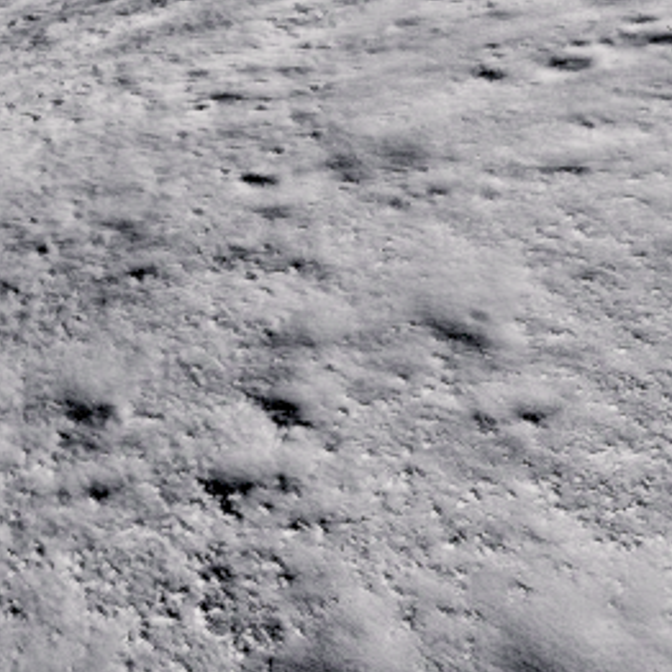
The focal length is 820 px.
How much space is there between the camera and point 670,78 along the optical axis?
459 inches

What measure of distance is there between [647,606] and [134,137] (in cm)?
1247

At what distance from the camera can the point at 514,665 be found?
583 centimetres

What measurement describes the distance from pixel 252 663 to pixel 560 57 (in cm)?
1011

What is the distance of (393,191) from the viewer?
11246 mm

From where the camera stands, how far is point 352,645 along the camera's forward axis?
6125mm

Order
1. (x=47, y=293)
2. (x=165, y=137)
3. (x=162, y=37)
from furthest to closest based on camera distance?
(x=162, y=37) → (x=165, y=137) → (x=47, y=293)

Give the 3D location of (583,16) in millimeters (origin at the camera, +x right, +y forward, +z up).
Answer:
(3537, 13796, 4751)

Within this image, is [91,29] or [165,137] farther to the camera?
[91,29]

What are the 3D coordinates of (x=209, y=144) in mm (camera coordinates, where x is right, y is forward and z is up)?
(-2253, 14149, 3236)

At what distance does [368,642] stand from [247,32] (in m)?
15.4

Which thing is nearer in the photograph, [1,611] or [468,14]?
[1,611]

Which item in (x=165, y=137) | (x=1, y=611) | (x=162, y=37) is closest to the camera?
(x=1, y=611)

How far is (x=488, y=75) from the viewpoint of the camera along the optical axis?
1318cm

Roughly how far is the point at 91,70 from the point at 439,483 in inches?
659

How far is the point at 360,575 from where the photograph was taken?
660 cm

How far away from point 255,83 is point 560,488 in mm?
11117

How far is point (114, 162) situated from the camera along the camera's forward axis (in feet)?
48.2

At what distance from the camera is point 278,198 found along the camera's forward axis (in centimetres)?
1191

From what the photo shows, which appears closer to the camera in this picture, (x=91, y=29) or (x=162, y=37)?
(x=162, y=37)

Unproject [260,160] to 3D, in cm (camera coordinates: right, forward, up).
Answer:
(-128, 1311, 272)

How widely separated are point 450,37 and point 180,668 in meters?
11.7

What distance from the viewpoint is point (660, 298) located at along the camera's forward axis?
8535 mm
